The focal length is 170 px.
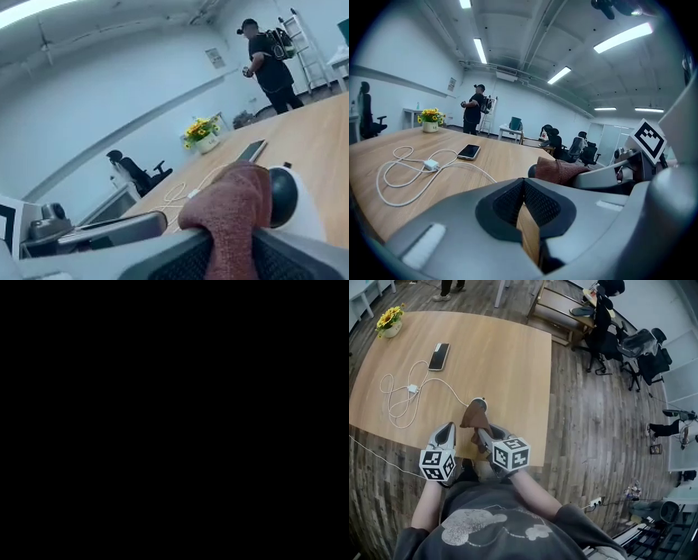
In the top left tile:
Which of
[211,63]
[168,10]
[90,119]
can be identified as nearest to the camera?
[90,119]

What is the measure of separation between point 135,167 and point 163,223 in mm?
2316

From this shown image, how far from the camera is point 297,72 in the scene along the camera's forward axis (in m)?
2.996

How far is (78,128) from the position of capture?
272.9 cm

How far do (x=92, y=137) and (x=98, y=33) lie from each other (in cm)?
168.7

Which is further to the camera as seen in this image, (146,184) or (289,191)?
(146,184)

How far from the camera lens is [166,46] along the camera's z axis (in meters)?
3.562

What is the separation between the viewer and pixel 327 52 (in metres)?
2.266

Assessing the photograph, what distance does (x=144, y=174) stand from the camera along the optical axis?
2.462 meters

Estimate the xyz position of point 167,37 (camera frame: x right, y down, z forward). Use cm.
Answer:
(-26.6, -226.7, 360.9)

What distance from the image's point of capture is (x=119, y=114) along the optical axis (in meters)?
2.998

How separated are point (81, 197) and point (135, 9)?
3.331 metres

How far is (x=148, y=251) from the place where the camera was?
0.073 m

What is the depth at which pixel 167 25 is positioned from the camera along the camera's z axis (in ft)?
11.986

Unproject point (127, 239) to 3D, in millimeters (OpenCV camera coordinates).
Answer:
(-46, 86, 145)

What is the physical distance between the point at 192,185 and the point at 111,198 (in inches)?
63.74

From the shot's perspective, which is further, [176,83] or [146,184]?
[176,83]

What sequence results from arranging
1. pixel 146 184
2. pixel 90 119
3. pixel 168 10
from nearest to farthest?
pixel 146 184, pixel 90 119, pixel 168 10

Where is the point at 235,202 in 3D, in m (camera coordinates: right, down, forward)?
(0.034, 0.037, 0.091)

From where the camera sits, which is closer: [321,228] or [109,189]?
[321,228]

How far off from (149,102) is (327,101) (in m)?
3.017

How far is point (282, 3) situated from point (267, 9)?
1.230ft

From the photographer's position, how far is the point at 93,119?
111.43 inches
